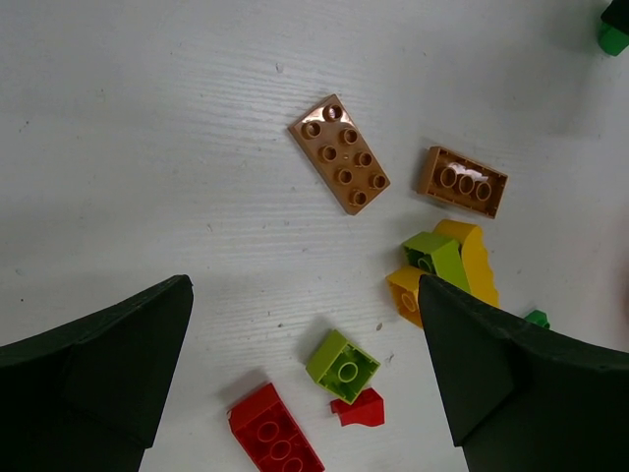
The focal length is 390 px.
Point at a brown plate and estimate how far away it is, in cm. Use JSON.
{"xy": [339, 154], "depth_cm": 21.9}
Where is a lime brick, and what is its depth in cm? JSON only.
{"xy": [342, 366], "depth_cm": 23.0}
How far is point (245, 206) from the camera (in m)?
0.214
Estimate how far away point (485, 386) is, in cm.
9.2
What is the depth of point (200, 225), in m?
0.206
